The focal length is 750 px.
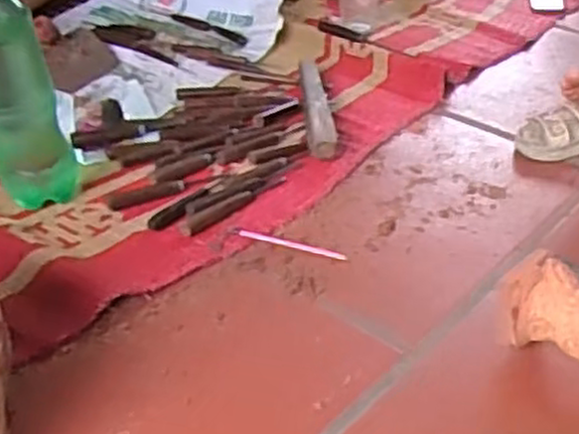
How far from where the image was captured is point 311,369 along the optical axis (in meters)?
0.86

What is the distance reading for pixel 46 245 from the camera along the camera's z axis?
1.06m

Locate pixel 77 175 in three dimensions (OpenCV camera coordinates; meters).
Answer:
(-0.313, -0.061, 1.198)

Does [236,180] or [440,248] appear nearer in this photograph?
[440,248]

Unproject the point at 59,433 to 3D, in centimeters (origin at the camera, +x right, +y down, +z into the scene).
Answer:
(-22.2, 21.3, 76.8)

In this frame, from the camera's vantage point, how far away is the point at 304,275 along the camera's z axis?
979mm

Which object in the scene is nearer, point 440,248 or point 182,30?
point 440,248

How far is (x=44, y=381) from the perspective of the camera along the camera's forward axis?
841 mm

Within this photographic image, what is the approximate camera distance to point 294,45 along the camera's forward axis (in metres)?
1.63

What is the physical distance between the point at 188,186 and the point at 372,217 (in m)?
0.29

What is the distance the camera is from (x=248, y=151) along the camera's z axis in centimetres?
124.1

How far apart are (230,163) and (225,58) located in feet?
1.50

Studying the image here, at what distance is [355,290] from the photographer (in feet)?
3.13

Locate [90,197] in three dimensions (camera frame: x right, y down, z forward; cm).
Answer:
(-28.8, -2.8, 117.3)

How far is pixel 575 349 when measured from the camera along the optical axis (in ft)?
2.40

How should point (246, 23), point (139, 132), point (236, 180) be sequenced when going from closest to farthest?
1. point (236, 180)
2. point (139, 132)
3. point (246, 23)

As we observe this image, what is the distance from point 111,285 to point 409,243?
1.275ft

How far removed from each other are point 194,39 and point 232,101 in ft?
1.18

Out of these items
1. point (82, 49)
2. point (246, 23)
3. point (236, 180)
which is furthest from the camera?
point (246, 23)

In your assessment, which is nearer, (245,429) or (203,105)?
(245,429)

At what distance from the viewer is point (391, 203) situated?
111.3 centimetres

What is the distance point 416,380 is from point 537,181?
0.49m

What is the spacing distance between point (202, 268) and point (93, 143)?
42.1 cm
